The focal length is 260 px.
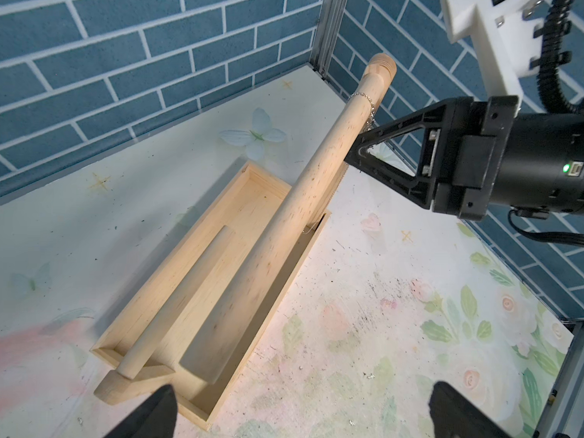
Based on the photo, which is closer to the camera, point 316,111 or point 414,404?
point 414,404

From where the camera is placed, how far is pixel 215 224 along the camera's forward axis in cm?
39.1

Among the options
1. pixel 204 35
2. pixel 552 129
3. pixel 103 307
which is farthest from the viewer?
pixel 204 35

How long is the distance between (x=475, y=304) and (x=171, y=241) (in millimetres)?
495

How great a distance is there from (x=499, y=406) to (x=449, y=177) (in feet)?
1.32

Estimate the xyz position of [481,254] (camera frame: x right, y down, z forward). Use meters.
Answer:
(0.351, 0.063, 0.458)

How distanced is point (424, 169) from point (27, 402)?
0.44 metres

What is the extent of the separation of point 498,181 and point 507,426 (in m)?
0.41

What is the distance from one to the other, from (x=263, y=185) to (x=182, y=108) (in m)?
0.20

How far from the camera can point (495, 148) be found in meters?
0.14

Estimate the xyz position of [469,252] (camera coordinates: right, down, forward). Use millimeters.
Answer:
(326, 59, 456)

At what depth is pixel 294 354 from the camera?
1.107ft

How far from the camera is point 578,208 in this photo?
140mm

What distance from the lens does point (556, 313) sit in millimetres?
475

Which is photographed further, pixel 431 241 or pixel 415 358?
pixel 431 241

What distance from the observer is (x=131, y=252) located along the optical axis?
0.36 meters

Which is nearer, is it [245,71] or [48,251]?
[48,251]

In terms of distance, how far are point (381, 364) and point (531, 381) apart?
0.849 ft

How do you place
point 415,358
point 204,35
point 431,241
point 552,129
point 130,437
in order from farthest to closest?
point 431,241
point 204,35
point 415,358
point 552,129
point 130,437

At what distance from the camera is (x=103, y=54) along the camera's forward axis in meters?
0.35

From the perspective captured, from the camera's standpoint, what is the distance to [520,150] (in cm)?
14.4

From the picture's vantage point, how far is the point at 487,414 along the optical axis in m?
0.34

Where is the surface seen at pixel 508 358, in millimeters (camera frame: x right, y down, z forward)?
(349, 210, 384)
